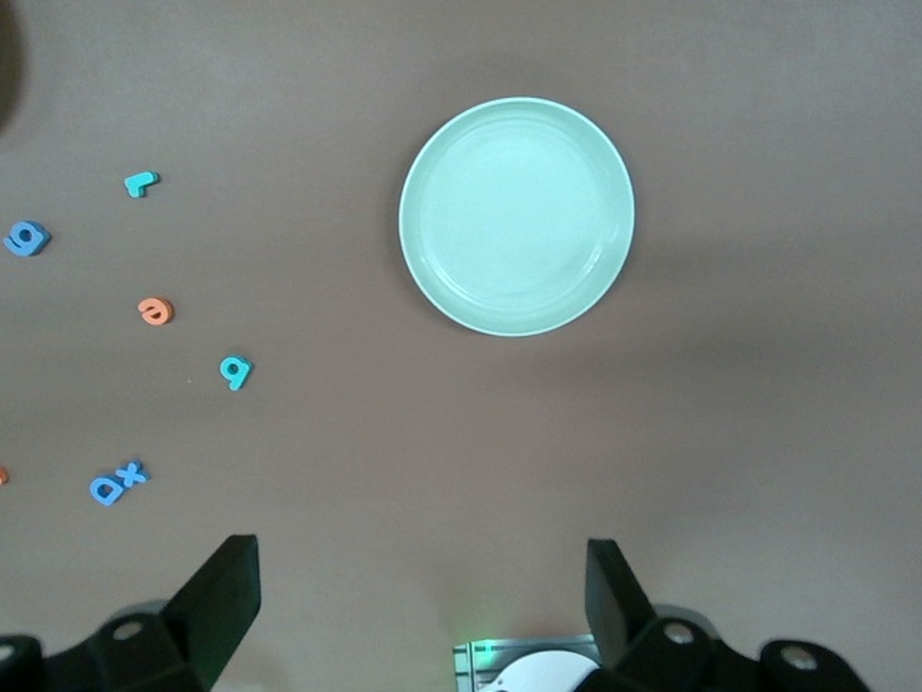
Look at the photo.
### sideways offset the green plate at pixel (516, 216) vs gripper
5.9cm to the right, approximately.

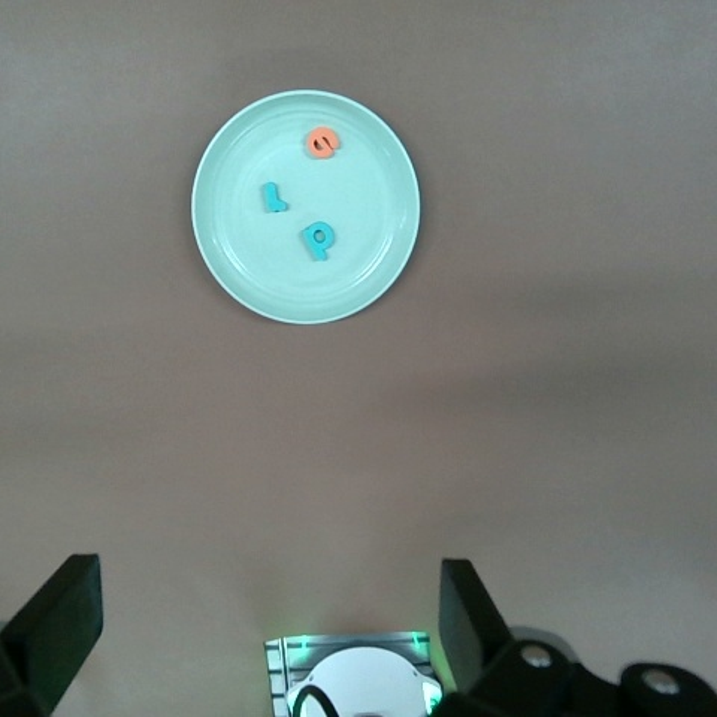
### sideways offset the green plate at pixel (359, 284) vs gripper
5.6cm to the right, approximately.

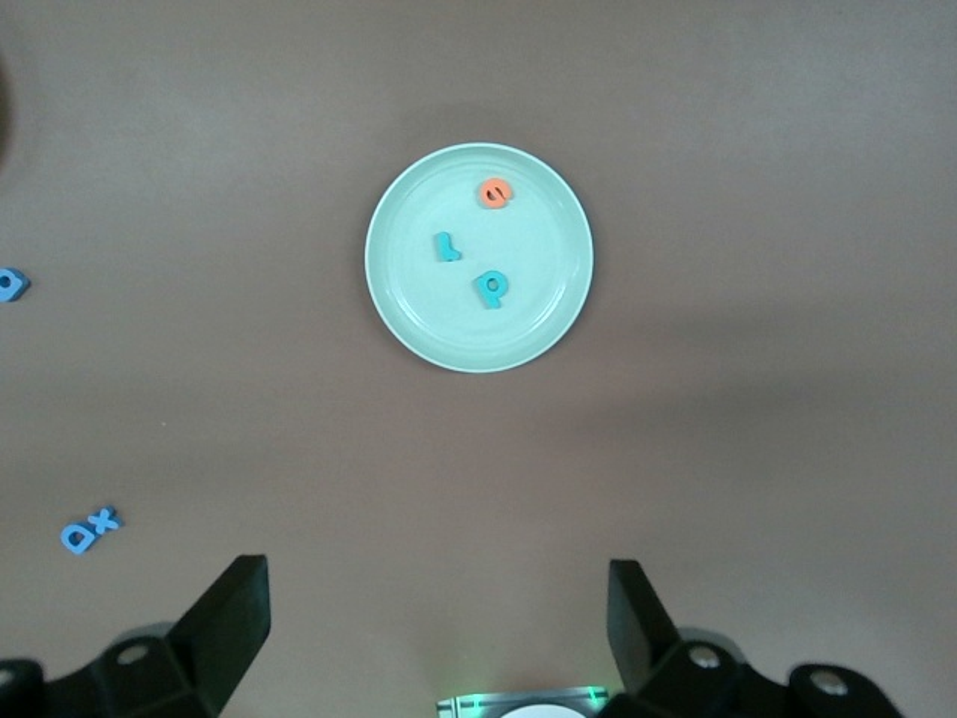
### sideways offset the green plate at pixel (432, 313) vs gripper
3.1cm to the left, approximately.

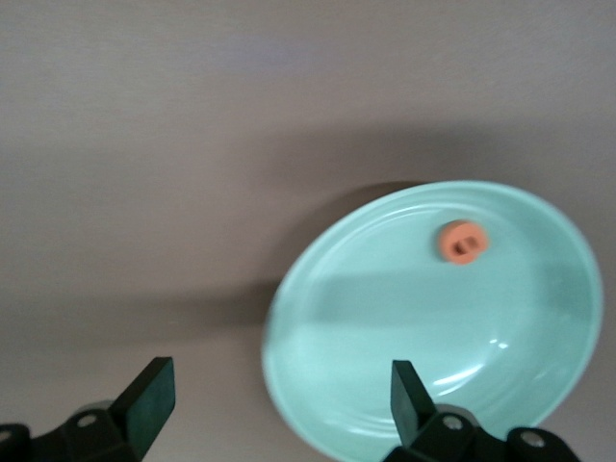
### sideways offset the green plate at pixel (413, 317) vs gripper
7.6cm to the right, approximately.

